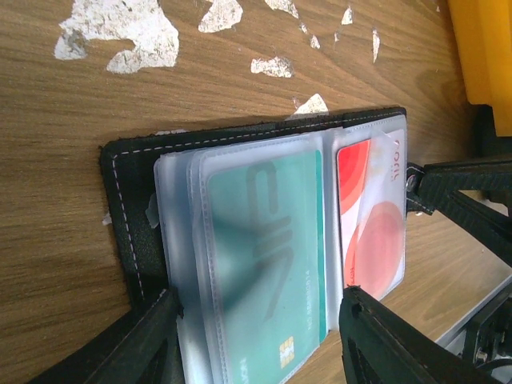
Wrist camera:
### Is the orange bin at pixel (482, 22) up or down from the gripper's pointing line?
Up

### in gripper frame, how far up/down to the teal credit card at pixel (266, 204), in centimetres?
Up: 2.6 centimetres

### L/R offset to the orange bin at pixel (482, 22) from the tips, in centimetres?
Right: 12.3 centimetres

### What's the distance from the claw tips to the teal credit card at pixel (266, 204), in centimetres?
3.2 centimetres

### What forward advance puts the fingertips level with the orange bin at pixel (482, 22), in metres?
0.121 metres

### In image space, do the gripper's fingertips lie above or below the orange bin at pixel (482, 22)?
Below

